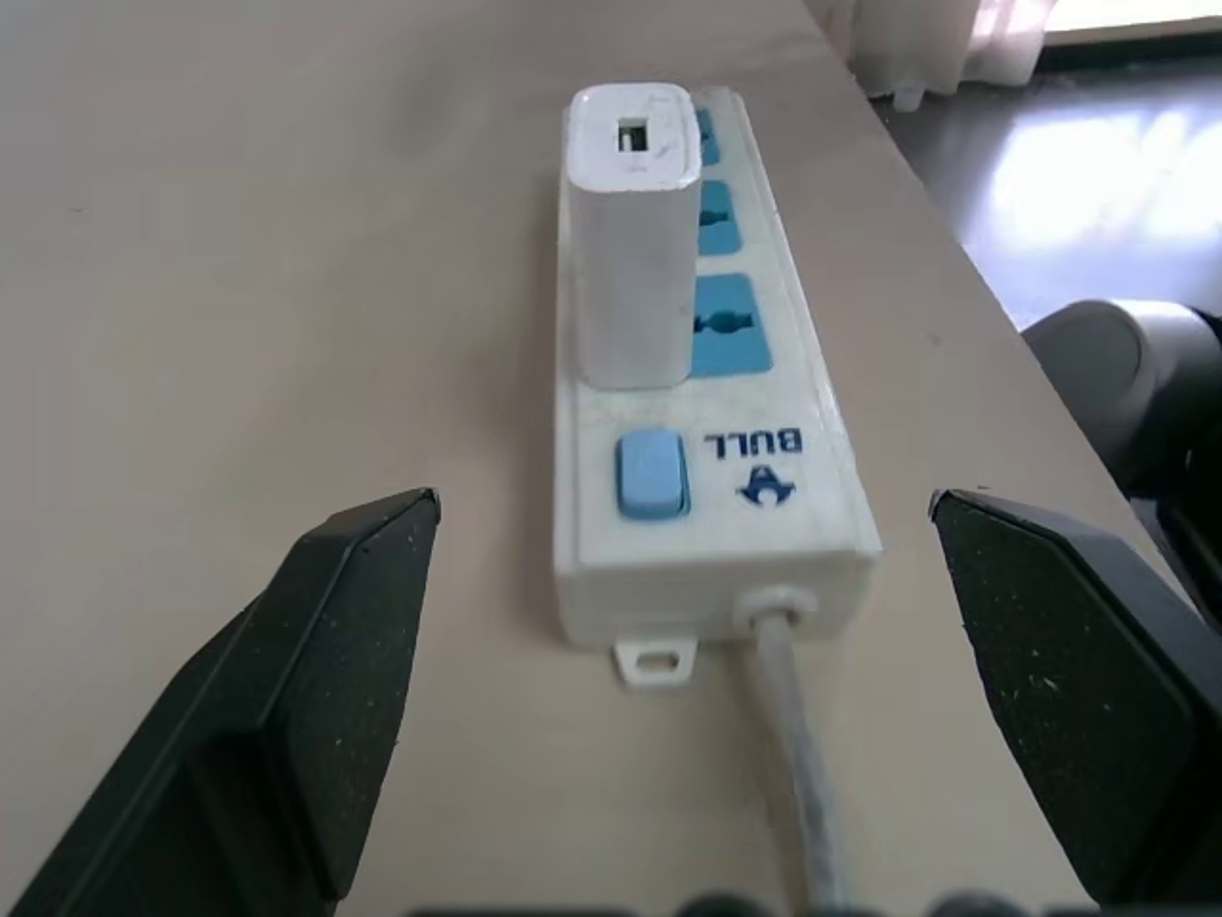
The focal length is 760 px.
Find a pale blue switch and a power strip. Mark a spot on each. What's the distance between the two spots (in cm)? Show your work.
Pale blue switch: at (652, 469), depth: about 13.6 cm
Power strip: at (715, 511), depth: about 13.3 cm
Difference in the image plane: about 1.3 cm
Depth difference = 13.6 - 13.3 = 0.3 cm
Distance = sqrt(difference in the image plane^2 + depth difference^2) = sqrt(1.3^2 + 0.3^2) = 1.3 cm
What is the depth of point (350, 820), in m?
0.07
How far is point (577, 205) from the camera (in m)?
0.12
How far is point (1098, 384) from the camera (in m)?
0.32
